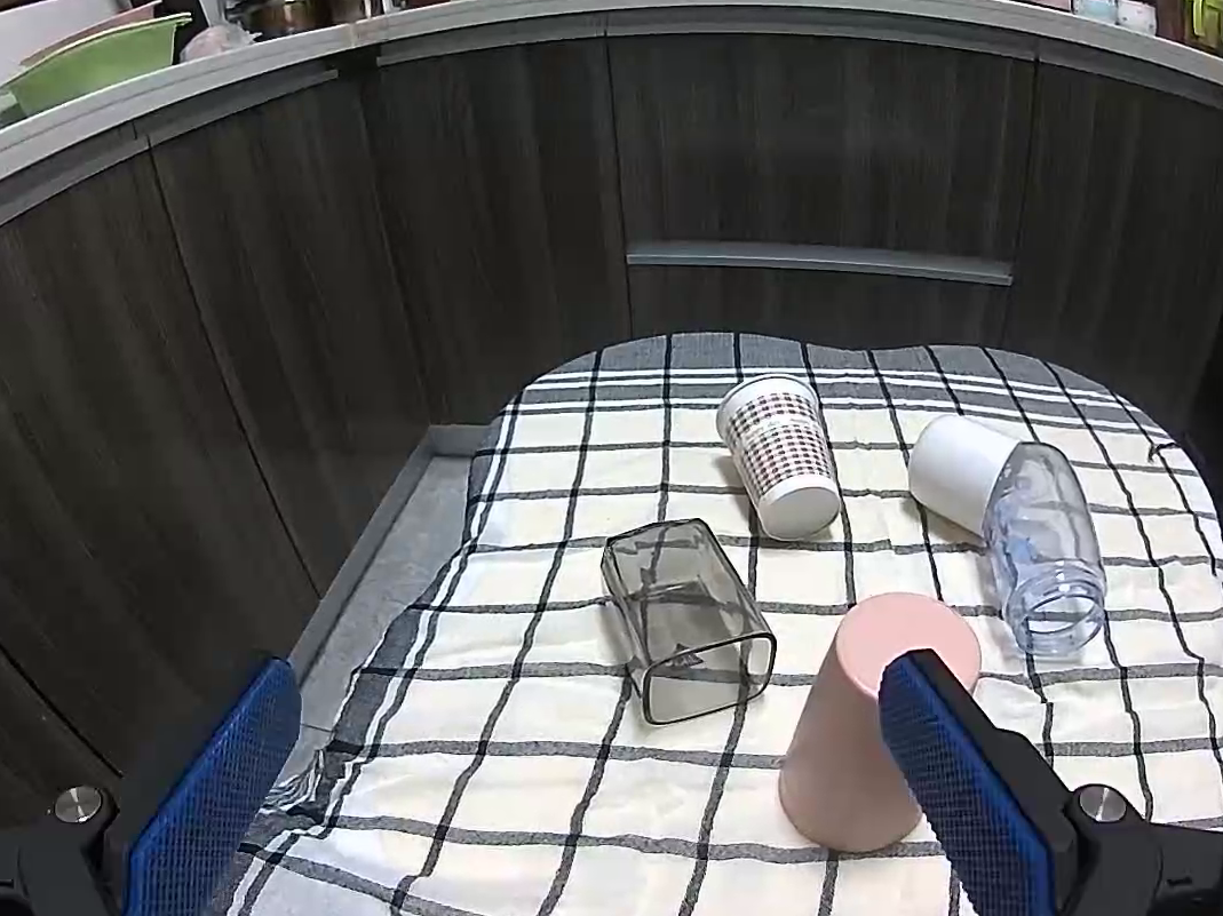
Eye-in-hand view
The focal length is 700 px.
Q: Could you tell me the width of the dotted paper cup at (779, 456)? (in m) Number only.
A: 0.063
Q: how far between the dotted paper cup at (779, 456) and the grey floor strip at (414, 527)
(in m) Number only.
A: 0.905
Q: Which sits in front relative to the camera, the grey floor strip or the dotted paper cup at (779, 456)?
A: dotted paper cup
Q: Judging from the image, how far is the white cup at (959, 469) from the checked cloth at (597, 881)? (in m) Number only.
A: 0.319
